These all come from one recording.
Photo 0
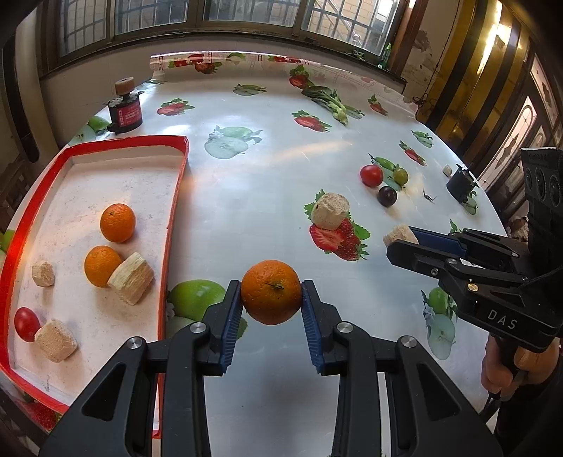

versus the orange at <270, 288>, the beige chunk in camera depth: farther
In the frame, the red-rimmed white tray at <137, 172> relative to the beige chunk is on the left.
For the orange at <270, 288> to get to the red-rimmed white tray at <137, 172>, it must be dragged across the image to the left.
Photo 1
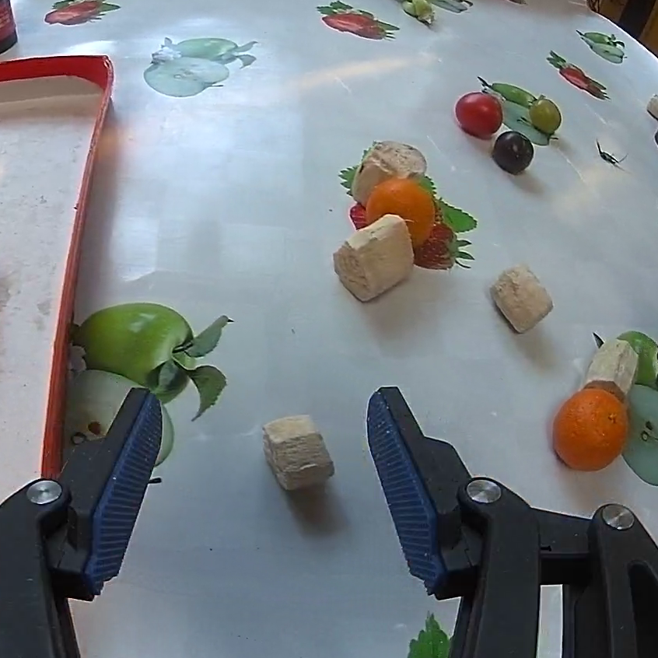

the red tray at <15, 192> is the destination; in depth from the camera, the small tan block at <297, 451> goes farther
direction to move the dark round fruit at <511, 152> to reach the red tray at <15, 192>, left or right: left
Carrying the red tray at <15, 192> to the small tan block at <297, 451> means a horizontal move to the right in the frame.
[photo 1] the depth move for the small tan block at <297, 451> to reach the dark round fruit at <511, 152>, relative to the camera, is farther
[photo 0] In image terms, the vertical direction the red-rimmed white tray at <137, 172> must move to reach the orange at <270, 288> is down.
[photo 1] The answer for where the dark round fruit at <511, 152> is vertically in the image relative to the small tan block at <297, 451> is up.
